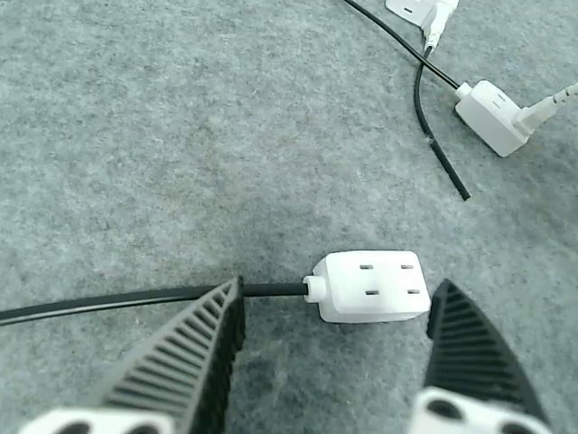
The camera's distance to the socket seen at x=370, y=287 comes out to 18cm.
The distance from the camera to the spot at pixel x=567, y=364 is 22cm.
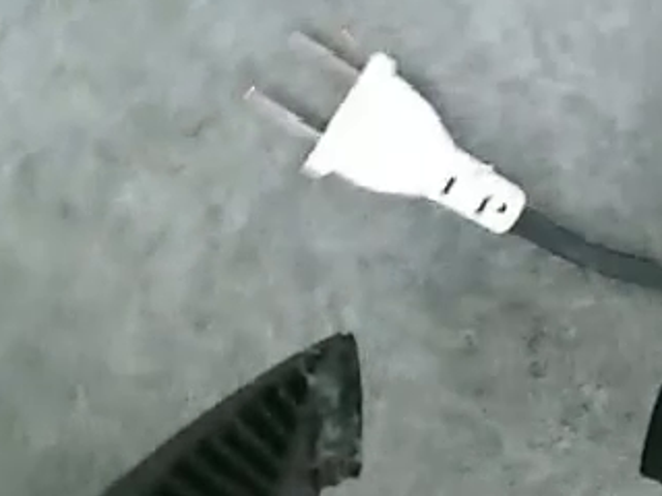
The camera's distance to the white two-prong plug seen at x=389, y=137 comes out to 17cm.
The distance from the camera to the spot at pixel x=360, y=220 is 17cm.
